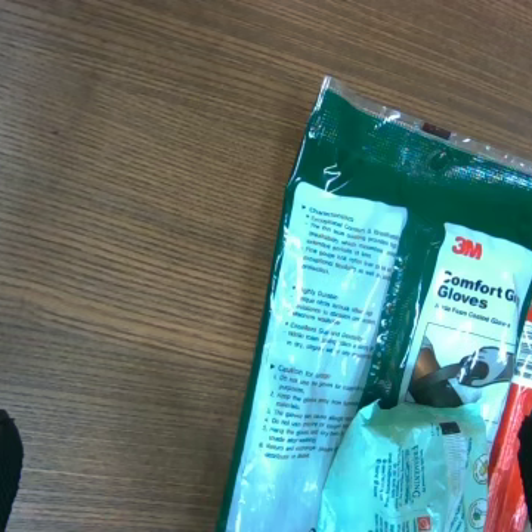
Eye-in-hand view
Operator: Which direction in the picture, right or left, would the package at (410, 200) travel if it were pushed directly toward the gripper? Return JSON.
Robot: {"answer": "left"}
Operator: Which side should I shove the package from, left or right, so it slides out of the frame across the closer side edge? Return JSON.
Robot: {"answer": "left"}
